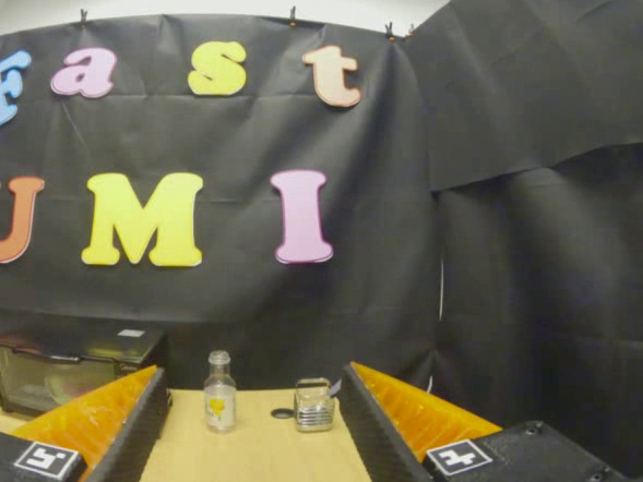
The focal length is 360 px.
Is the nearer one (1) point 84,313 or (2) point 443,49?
(1) point 84,313

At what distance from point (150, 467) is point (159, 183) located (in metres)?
0.828

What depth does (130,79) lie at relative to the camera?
0.895 metres

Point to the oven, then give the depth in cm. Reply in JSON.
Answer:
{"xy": [70, 370], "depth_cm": 45.5}

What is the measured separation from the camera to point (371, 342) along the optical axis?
39.94 inches

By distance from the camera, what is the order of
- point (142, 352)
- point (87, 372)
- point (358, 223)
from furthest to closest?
point (358, 223)
point (142, 352)
point (87, 372)

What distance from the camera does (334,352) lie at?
99.2 centimetres

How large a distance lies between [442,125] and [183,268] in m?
0.951

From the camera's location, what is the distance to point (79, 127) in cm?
83.2

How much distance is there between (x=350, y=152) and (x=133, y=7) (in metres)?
1.075

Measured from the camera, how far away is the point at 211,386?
0.583 meters

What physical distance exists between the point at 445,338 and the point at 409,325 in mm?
126

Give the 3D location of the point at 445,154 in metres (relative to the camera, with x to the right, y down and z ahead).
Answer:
(0.408, -0.304, 1.038)

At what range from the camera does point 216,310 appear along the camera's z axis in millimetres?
922

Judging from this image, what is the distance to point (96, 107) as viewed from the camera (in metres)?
0.851

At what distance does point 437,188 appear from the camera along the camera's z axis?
1.082 metres

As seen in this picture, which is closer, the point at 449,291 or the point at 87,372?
the point at 87,372

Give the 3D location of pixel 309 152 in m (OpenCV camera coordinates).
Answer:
(-0.030, -0.311, 1.052)
